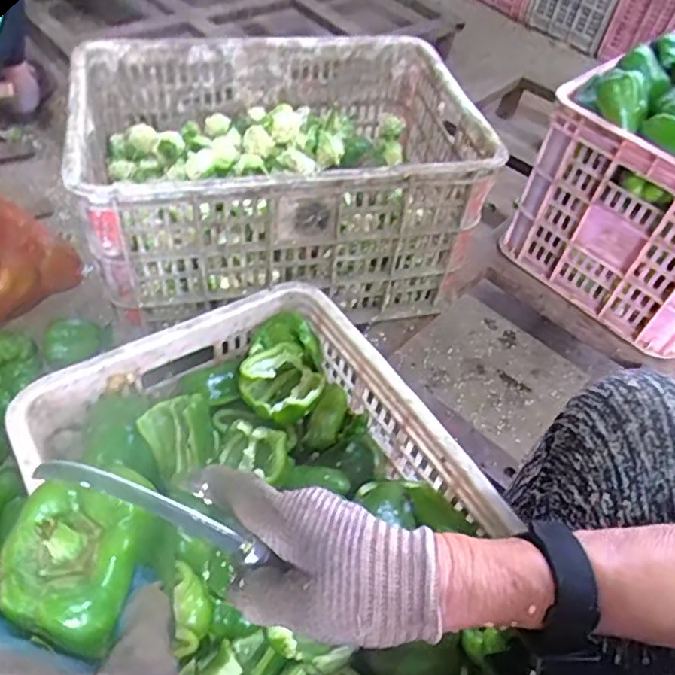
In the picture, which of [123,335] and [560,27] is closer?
[123,335]

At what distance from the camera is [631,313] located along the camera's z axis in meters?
0.90

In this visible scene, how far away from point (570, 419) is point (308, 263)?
43.0cm

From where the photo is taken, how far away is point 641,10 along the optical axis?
59.87 inches

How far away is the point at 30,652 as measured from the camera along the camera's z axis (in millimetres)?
263

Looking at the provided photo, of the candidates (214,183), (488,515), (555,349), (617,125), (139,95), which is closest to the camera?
(488,515)

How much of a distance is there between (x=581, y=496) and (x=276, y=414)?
1.061 ft

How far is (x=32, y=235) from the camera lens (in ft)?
2.99

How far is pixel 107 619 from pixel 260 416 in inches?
14.99

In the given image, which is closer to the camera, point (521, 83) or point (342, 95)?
point (342, 95)

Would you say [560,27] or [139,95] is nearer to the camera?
[139,95]

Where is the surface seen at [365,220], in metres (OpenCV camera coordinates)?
(0.036, -0.149, 0.742)

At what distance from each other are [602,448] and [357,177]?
0.41m

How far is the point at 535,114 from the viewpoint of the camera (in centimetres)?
146.5

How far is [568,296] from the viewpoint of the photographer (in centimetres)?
94.7

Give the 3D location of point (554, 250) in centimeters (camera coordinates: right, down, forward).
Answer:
(34.9, -13.9, 93.2)

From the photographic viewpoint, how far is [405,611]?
0.28 m

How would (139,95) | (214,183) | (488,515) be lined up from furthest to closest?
1. (139,95)
2. (214,183)
3. (488,515)

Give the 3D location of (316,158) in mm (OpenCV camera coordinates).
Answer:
(-31, -265, 860)

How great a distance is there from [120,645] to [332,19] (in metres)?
1.68

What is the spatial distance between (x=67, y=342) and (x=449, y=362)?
0.61m

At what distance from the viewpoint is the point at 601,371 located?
40.75 inches

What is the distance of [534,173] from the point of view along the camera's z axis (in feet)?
2.92
